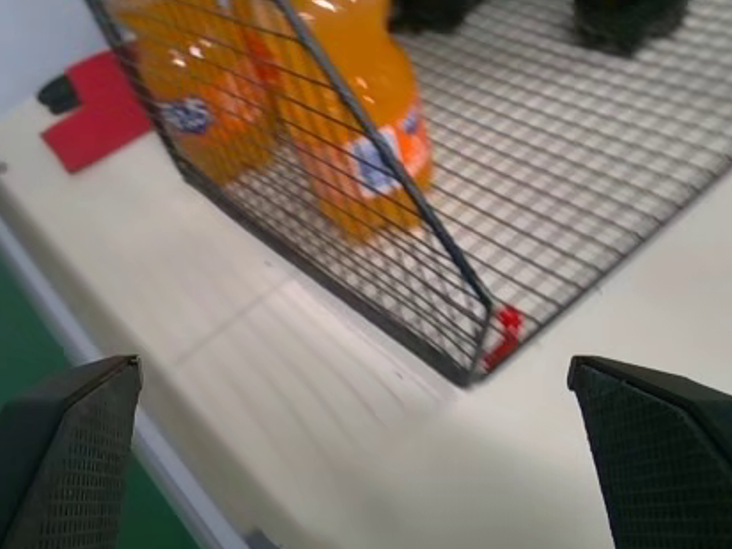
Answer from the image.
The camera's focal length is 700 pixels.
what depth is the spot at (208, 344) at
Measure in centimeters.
I'd say 33.8 centimeters.
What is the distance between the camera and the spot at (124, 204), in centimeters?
44.0 centimeters, roughly.
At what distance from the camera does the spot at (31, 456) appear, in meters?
Looks like 0.065 meters.
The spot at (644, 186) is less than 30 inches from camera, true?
yes
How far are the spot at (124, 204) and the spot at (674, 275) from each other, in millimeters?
I'd say 315 millimeters.
